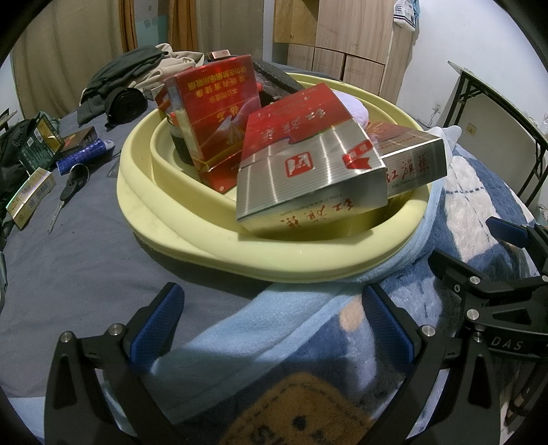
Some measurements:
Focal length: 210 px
The camera is separated from the surface at [183, 235] by 84 millimetres.
The range from the camera to the surface at [250, 338] is 73 millimetres.
Depth-wise, of the surface at [409, 123] and the surface at [230, 138], the nearer is the surface at [230, 138].
The range from the camera to the surface at [421, 289] is 95 millimetres.
